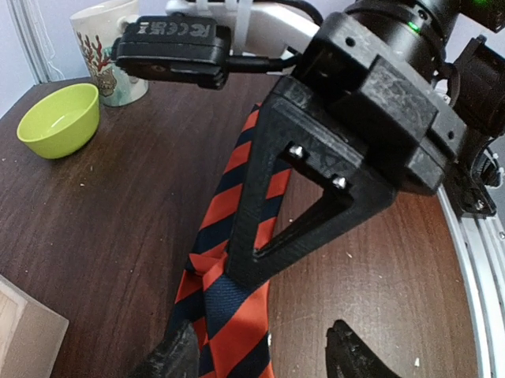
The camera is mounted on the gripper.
fingers to the white mug at <99, 24> forward along the approach axis:
22 centimetres.
alignment offset from the gripper's centerline to the white mug at <99, 24>:
19 centimetres left, 18 centimetres up.
